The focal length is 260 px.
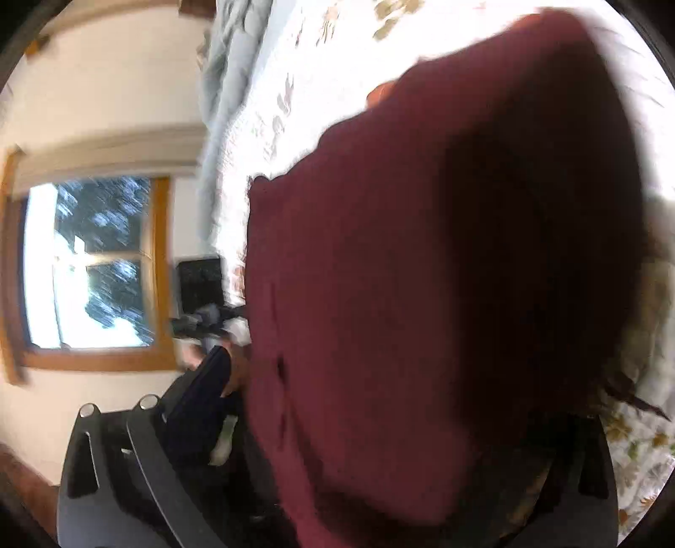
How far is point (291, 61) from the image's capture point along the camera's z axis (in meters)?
0.374

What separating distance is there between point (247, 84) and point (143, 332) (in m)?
1.776

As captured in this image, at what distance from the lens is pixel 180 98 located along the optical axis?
4.362ft

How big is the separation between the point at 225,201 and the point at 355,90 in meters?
0.939

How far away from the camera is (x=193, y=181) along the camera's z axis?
1529 millimetres

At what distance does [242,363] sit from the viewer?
1.124ft

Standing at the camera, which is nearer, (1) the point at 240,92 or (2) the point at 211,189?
(1) the point at 240,92

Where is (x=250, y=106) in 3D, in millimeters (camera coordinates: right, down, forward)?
(-299, -572, 693)

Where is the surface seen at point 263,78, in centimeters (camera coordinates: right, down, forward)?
(-23.5, -60.6, 59.2)

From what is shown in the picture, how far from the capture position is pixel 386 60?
0.501ft

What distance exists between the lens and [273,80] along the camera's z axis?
19.56 inches

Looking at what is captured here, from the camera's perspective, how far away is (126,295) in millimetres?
1431

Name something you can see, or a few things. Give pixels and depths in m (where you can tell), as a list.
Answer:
- window (93, 261)
- grey blanket (228, 84): 0.737 m
- pants (443, 295)

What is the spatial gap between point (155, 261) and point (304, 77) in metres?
1.734

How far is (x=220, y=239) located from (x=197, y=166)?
81.4 centimetres

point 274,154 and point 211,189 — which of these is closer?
point 274,154

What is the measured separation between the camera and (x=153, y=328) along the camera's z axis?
1539 millimetres

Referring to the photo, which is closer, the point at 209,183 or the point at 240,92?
the point at 240,92
